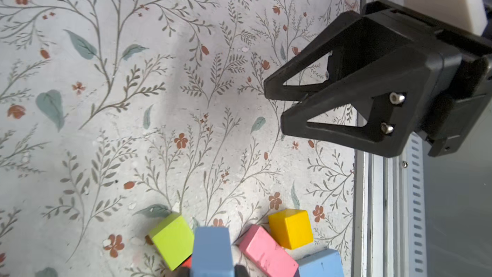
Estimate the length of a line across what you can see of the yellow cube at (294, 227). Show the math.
Physical size ~ 4.1 cm
Endpoints: (270, 233), (310, 224)
Apparent size = sqrt((310 - 270)**2 + (233 - 224)**2) = 41 px
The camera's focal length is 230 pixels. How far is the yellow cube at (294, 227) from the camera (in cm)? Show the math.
Distance = focal length * physical size / apparent size = 230 * 4.1 / 41 = 23.0 cm
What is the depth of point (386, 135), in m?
0.14
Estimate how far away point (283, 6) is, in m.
0.30
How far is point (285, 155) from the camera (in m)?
0.27
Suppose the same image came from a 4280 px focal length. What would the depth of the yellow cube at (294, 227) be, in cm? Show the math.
Distance = focal length * physical size / apparent size = 4280 * 4.1 / 41 = 428.0 cm
